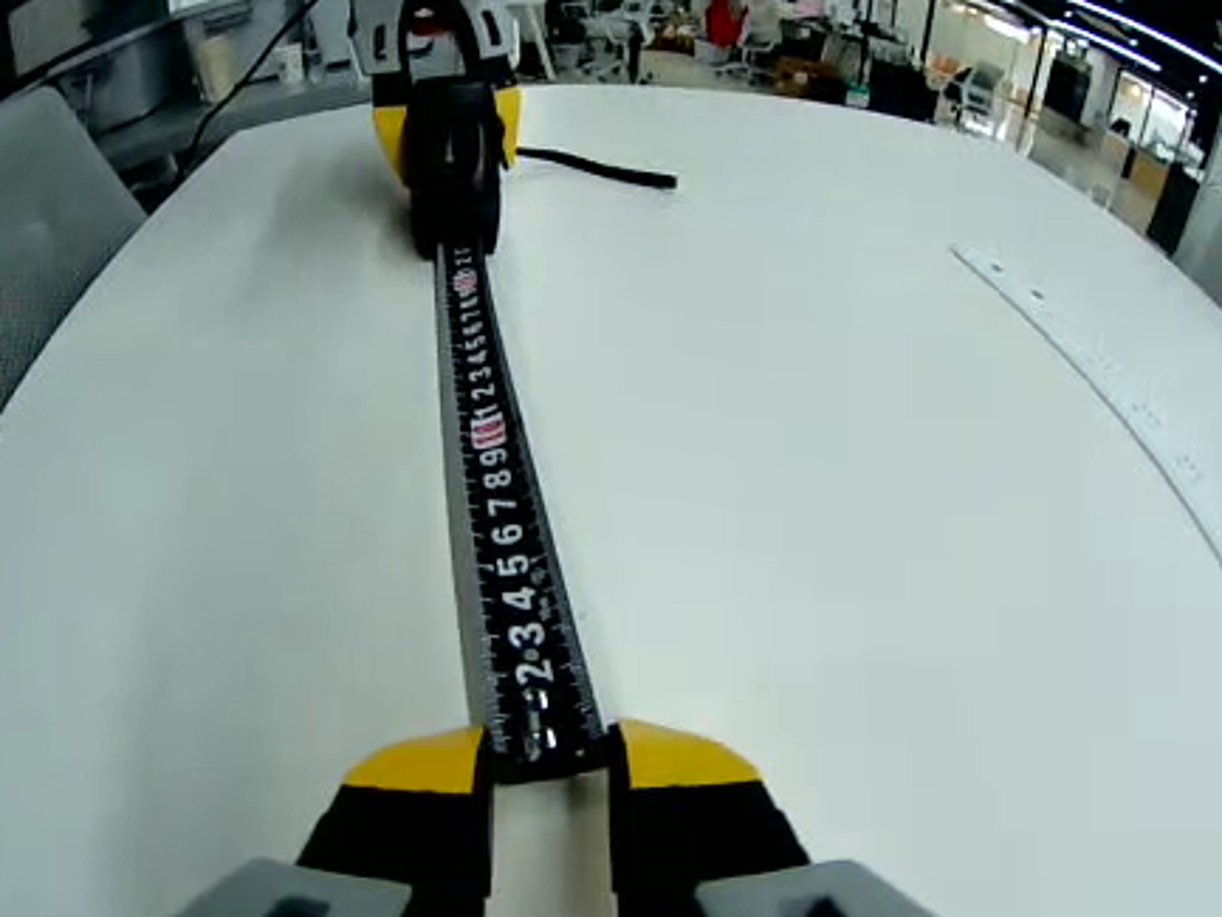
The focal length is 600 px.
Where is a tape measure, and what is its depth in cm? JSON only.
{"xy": [543, 723], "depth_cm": 12.0}
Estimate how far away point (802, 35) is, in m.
3.821
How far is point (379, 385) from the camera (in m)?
0.213
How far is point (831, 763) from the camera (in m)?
0.119
